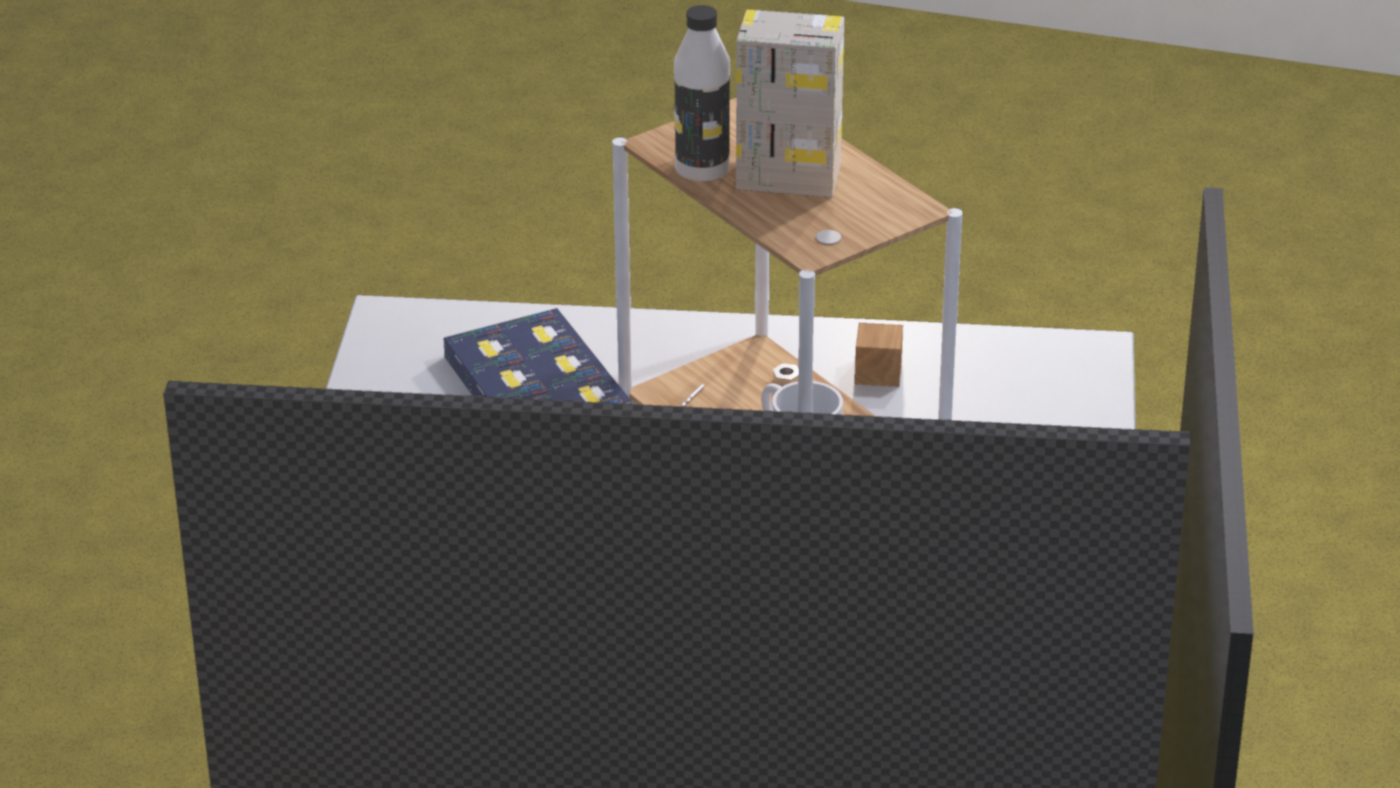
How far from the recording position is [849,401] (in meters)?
3.479

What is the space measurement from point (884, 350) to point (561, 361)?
34.4 cm

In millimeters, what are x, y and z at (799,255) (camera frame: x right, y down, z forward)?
(95, -133, 3147)

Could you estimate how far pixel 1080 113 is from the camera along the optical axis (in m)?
5.626

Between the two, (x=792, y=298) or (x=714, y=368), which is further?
(x=792, y=298)

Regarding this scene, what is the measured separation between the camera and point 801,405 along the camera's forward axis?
320.0 centimetres

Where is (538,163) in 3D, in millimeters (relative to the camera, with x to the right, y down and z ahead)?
(-270, -385, 5499)

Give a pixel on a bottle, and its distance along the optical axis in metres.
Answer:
(702, 99), 3.206 metres

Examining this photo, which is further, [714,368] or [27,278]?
[27,278]

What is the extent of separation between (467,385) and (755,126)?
19.67 inches

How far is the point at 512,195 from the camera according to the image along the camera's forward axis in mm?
5416

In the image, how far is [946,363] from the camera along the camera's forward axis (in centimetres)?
330.3

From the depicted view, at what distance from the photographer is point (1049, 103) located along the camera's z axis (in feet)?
18.551

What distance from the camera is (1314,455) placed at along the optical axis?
4.811 meters

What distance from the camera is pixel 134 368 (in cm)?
500.9

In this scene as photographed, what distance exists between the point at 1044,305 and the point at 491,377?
1.825m

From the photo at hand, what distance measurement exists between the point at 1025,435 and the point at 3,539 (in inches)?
89.27

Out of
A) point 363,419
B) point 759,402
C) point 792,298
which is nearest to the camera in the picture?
point 363,419

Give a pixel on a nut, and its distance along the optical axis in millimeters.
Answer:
(785, 374), 3514 millimeters
